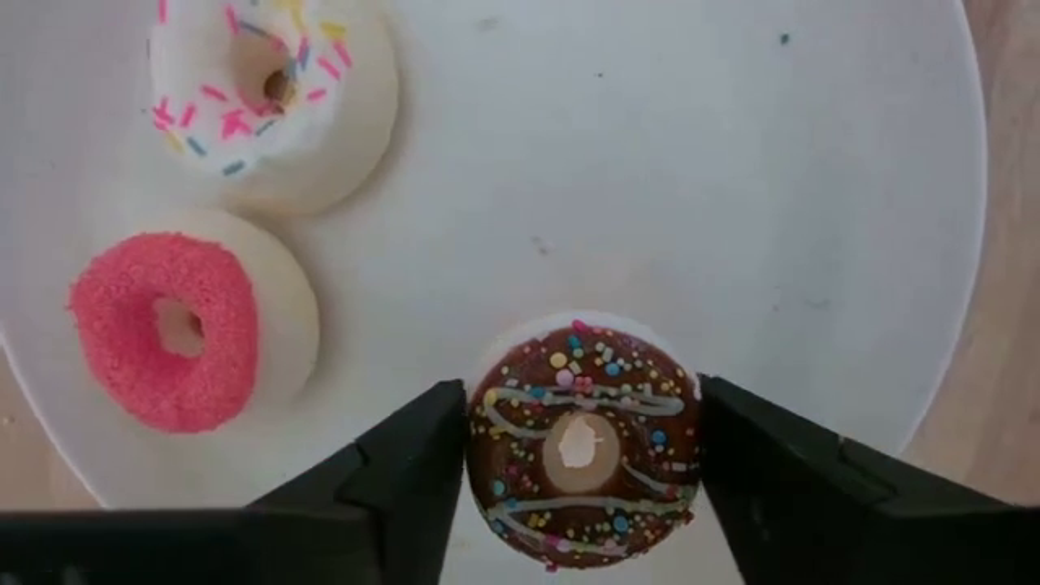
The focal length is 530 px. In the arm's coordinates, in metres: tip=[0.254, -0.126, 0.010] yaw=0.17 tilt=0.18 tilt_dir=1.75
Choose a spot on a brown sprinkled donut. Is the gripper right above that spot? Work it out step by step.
Brown sprinkled donut: pixel (580, 450)
Spot straight below the gripper: (572, 388)
Offset right in the image ≈ 0.000 m
Offset up in the image ≈ -0.005 m
Image right, in the arm's axes = (cos(yaw), sin(yaw)) = (cos(0.17), sin(0.17)) = (0.986, 0.169)
Image up, in the arm's axes = (-sin(yaw), cos(yaw)) = (-0.169, 0.986)
Move = offset right × image right + offset up × image up = 0.000 × (0.986, 0.169) + (-0.005) × (-0.169, 0.986) = (0.001, -0.005) m
New position = tip + move = (0.254, -0.126) + (0.001, -0.005) = (0.255, -0.131) m
Length of the move = √(0.001² + (-0.005)²) = 0.005 m
Lined up (within 0.02 m)? 0.005 < 0.02, so yes
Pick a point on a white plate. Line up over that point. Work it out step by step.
White plate: pixel (780, 194)
Spot straight below the gripper: (572, 388)
Offset right in the image ≈ 0.042 m
Offset up in the image ≈ 0.039 m
Image right, in the arm's axes = (cos(yaw), sin(yaw)) = (cos(0.17), sin(0.17)) = (0.986, 0.169)
Image up, in the arm's axes = (-sin(yaw), cos(yaw)) = (-0.169, 0.986)
Move = offset right × image right + offset up × image up = 0.042 × (0.986, 0.169) + 0.039 × (-0.169, 0.986) = (0.035, 0.046) m
New position = tip + move = (0.254, -0.126) + (0.035, 0.046) = (0.289, -0.080) m
Length of the move = √(0.035² + 0.046²) = 0.058 m
Already lined up (within 0.02 m)? 0.058 ≥ 0.02, so no
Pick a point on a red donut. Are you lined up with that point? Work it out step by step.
Red donut: pixel (171, 330)
Spot straight below the gripper: (572, 388)
Offset right in the image ≈ -0.087 m
Offset up in the image ≈ 0.012 m
Image right, in the arm's axes = (cos(yaw), sin(yaw)) = (cos(0.17), sin(0.17)) = (0.986, 0.169)
Image up, in the arm's axes = (-sin(yaw), cos(yaw)) = (-0.169, 0.986)
Move = offset right × image right + offset up × image up = -0.087 × (0.986, 0.169) + 0.012 × (-0.169, 0.986) = (-0.088, -0.003) m
New position = tip + move = (0.254, -0.126) + (-0.088, -0.003) = (0.166, -0.129) m
Length of the move = √((-0.088)² + (-0.003)²) = 0.088 m
Lined up (within 0.02 m)? 0.088 ≥ 0.02, so no
